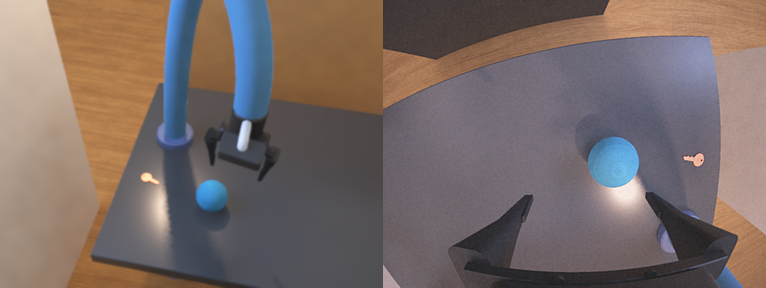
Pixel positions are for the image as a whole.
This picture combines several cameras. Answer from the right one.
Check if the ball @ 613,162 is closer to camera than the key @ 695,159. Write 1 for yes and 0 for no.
1
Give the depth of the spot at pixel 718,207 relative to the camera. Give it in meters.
1.209 m
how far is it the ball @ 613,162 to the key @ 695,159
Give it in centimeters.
17.4 cm
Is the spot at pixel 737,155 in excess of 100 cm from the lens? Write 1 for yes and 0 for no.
0
